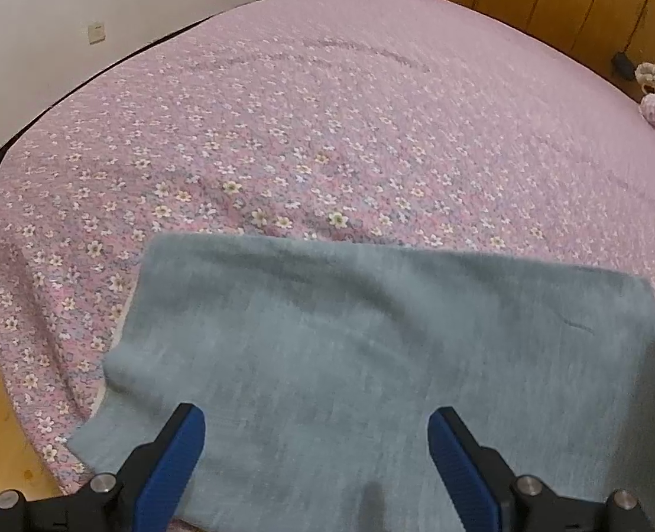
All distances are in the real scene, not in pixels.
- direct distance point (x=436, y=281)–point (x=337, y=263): 5.9 cm.
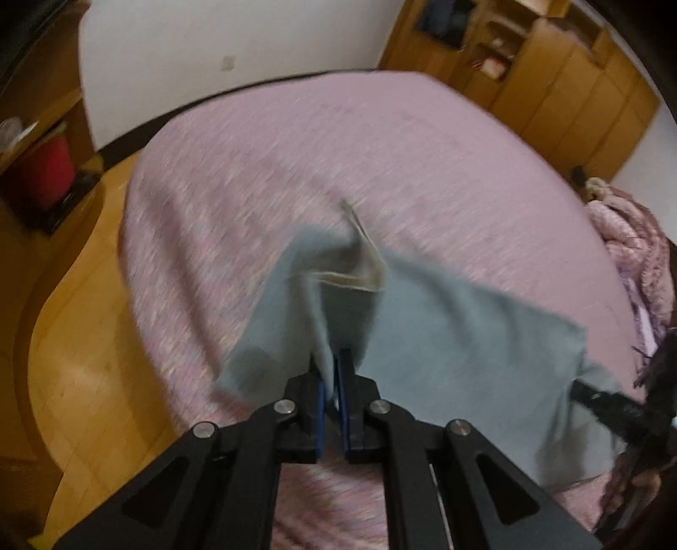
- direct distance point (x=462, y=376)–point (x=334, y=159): 24.2 cm.
